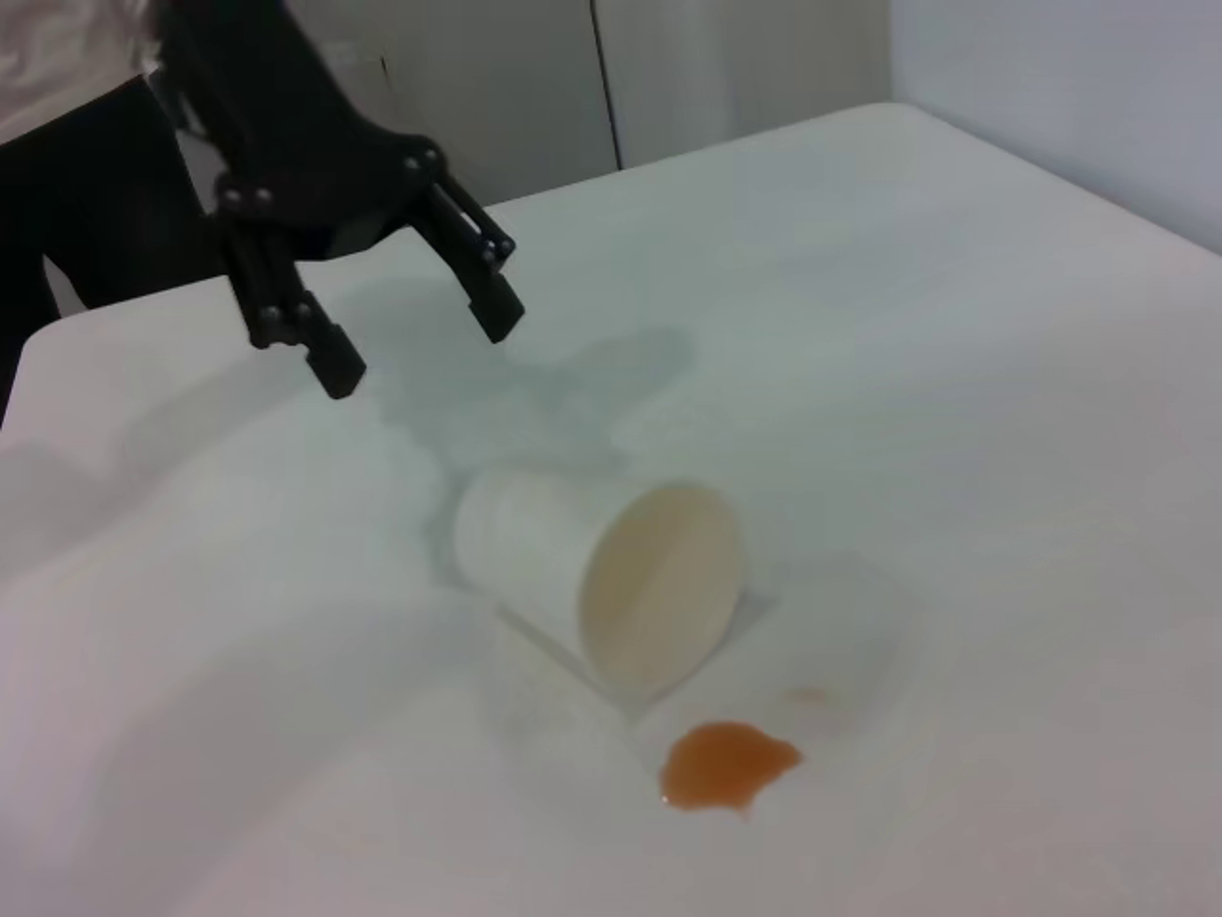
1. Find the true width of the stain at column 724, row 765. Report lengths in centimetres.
around 4.1 centimetres
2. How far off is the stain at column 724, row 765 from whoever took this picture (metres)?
around 0.371 metres
